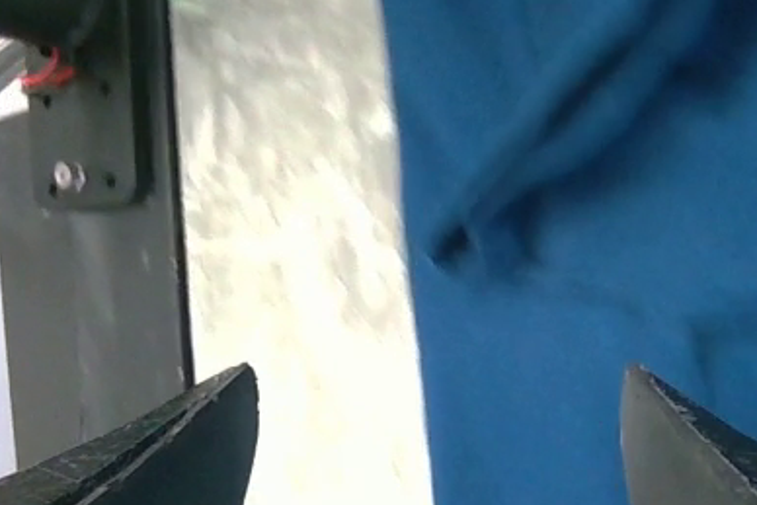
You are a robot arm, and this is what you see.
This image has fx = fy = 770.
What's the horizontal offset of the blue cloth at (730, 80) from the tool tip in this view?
Something like 7.6 cm to the right.

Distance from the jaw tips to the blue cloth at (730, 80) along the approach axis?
Approximately 9.2 cm.

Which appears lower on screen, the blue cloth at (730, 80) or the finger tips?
The finger tips are lower in the image.

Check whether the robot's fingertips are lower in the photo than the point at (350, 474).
No.

